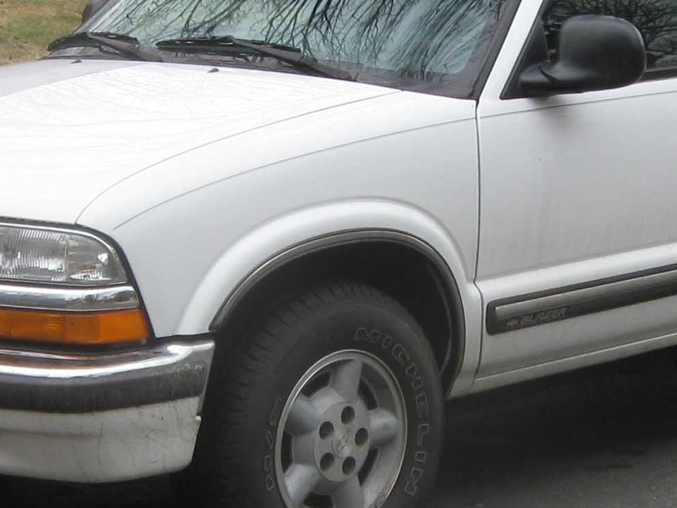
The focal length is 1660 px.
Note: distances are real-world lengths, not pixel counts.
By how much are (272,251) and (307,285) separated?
25cm

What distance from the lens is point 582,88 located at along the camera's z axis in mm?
4467

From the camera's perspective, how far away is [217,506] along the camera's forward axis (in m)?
3.91

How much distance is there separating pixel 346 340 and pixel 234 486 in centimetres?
46

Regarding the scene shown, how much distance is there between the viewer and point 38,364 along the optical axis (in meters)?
3.67

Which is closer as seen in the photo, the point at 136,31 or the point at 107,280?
the point at 107,280

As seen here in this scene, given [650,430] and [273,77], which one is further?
[650,430]

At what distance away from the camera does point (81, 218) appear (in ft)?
11.9

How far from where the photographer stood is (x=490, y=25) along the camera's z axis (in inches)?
180

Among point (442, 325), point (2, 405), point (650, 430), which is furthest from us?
point (650, 430)

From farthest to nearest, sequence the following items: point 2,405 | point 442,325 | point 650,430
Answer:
point 650,430 → point 442,325 → point 2,405

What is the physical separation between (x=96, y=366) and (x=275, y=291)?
555mm

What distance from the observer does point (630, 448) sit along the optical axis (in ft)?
18.2

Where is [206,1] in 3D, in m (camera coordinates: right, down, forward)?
(-0.40, -0.78, 5.09)

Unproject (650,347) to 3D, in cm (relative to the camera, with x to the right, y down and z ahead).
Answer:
(94, 28, 499)

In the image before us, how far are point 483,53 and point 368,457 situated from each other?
113 cm

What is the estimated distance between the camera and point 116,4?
5.40 m

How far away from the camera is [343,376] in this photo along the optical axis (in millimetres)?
4142

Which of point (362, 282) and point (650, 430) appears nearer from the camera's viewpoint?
point (362, 282)

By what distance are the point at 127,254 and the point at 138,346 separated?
8.4 inches

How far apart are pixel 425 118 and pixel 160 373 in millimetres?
1050

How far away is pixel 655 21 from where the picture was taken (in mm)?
4961

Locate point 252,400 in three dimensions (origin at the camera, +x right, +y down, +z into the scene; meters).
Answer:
(-0.20, 0.34, 3.87)
